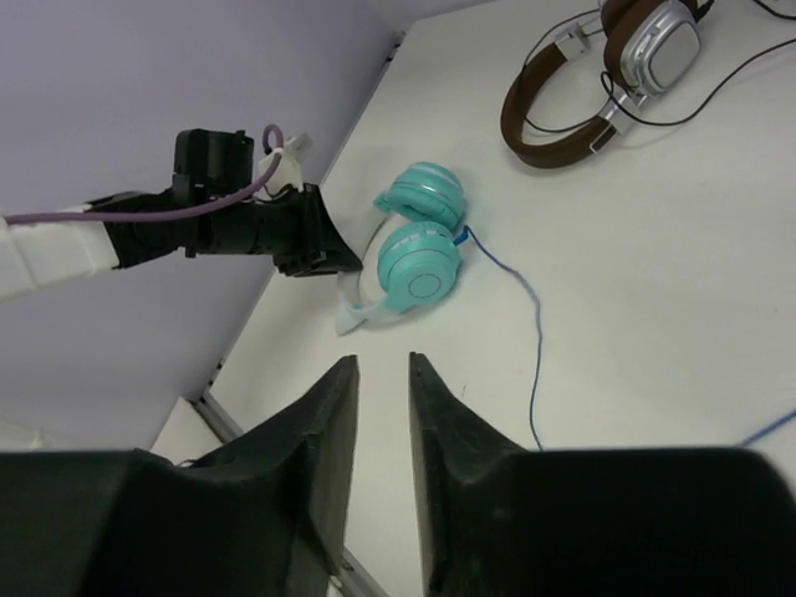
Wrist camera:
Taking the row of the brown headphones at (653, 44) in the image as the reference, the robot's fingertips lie below it.
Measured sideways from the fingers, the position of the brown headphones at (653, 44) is 8.5 inches to the right.
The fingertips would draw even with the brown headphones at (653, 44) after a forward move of 13.4 inches.
